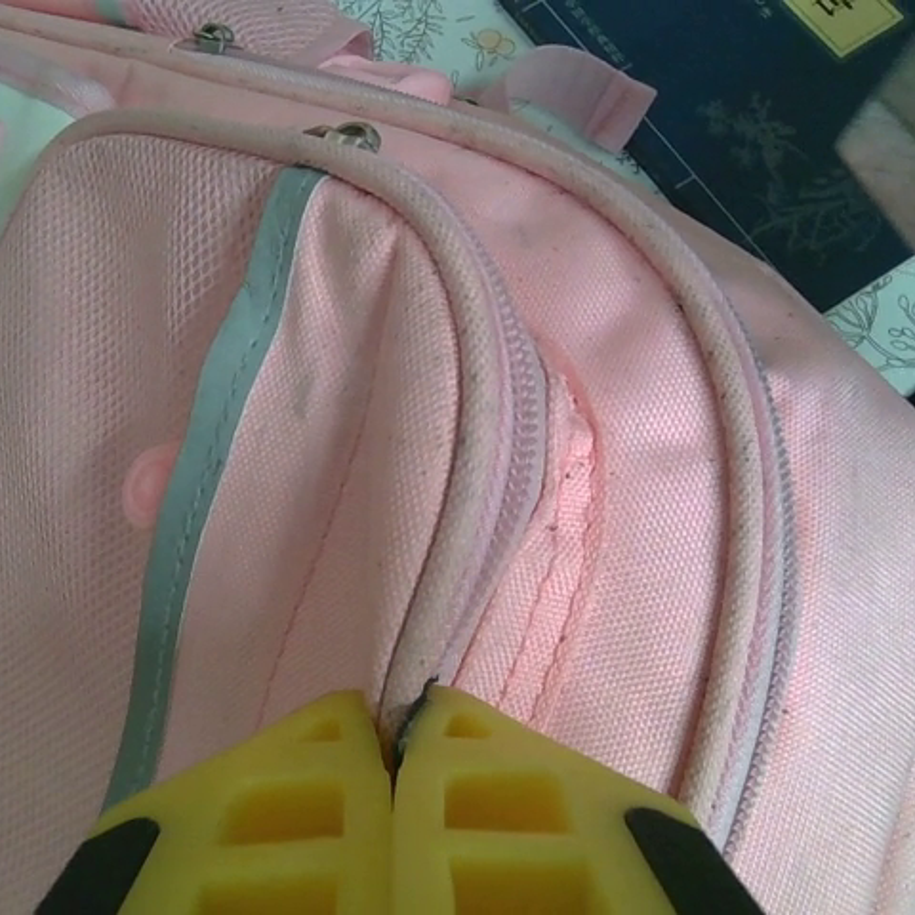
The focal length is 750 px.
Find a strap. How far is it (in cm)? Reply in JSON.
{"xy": [570, 84], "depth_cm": 28.6}
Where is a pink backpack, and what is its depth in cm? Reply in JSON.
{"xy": [227, 380], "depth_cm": 11.5}
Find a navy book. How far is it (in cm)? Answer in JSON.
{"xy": [761, 81], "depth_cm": 28.5}
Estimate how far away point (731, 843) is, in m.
0.108
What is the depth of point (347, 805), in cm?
6.6
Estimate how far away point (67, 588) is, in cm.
12.8
